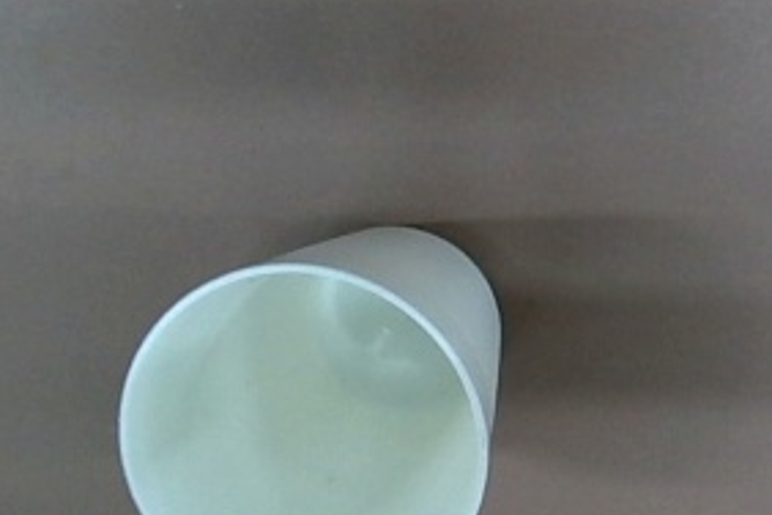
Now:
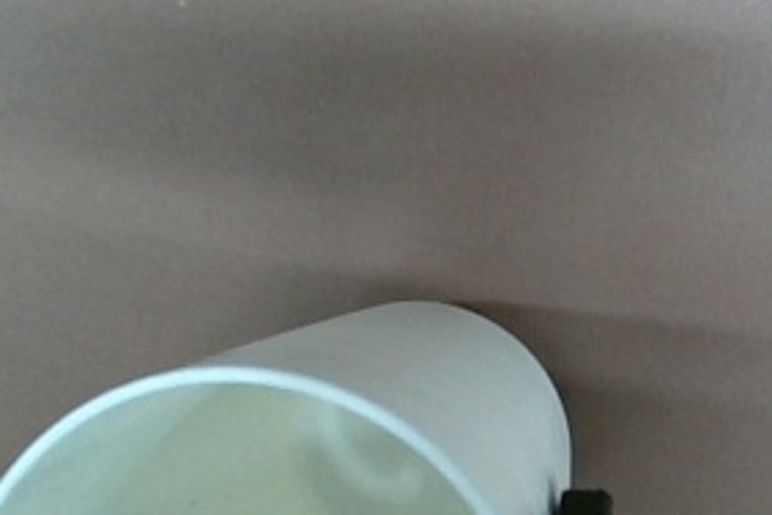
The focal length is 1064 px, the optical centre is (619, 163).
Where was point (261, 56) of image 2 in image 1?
[242, 36]
